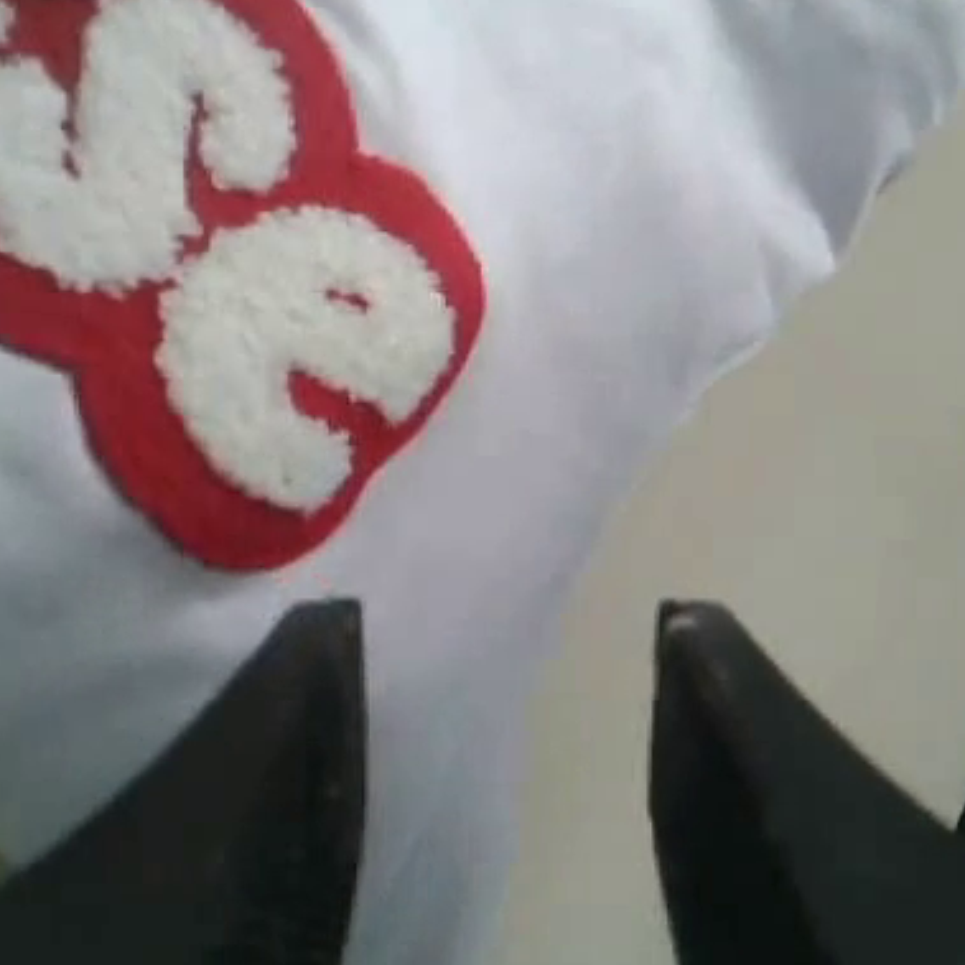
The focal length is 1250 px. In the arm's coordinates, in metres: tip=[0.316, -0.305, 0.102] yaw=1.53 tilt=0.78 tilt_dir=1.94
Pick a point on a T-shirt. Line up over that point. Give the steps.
T-shirt: pixel (171, 281)
Where the gripper would land: (174, 565)
Error right in the picture ≈ -0.001 m
Error up in the picture ≈ 0.039 m
Picture right, in the arm's axes = (cos(yaw), sin(yaw)) = (cos(1.53), sin(1.53)) = (0.041, 0.999)
Picture up, in the arm's axes = (-sin(yaw), cos(yaw)) = (-0.999, 0.041)
Move = error right × picture right + error up × picture up = -0.001 × (0.041, 0.999) + 0.039 × (-0.999, 0.041) = (-0.039, 0.001) m
Target = tip + move = (0.316, -0.305) + (-0.039, 0.001) = (0.277, -0.304) m
Distance to move = √((-0.039)² + 0.001²) = 0.039 m
Already lined up (within 0.02 m)? 0.039 ≥ 0.02, so no
